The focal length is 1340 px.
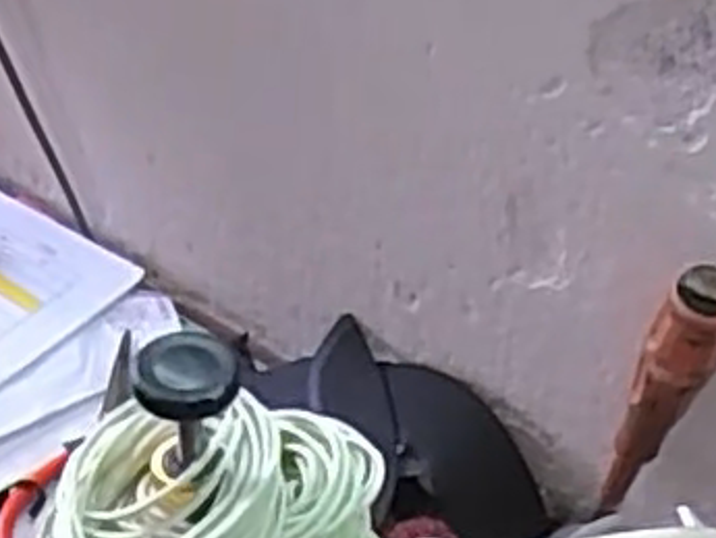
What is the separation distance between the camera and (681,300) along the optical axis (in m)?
0.556

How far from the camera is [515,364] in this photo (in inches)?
27.00

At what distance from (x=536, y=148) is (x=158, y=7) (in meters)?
0.237

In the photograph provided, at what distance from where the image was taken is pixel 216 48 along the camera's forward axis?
28.52 inches

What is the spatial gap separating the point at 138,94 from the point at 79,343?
150mm

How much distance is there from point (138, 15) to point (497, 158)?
23.5cm

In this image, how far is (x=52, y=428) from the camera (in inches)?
29.36

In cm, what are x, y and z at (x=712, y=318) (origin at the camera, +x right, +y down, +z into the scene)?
(14.6, 2.1, 55.1)

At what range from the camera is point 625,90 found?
0.554 m

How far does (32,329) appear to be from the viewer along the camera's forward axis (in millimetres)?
804

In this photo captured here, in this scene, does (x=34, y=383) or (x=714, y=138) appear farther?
(x=34, y=383)

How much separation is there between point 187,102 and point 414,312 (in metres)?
0.177

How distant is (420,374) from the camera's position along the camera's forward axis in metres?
0.736

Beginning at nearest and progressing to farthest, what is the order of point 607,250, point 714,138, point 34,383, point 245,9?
point 714,138 < point 607,250 < point 245,9 < point 34,383

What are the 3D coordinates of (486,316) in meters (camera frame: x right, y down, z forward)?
(0.065, 0.024, 0.679)

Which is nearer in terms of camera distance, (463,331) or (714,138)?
(714,138)

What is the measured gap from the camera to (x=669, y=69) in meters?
0.538

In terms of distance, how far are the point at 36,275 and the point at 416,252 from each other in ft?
0.903

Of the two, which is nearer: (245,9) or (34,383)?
(245,9)

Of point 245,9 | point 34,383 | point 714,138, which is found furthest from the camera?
point 34,383

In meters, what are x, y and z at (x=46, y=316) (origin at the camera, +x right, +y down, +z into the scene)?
(-0.189, 0.029, 0.812)

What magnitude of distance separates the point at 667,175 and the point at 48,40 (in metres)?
0.392

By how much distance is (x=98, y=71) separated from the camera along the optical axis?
0.778m
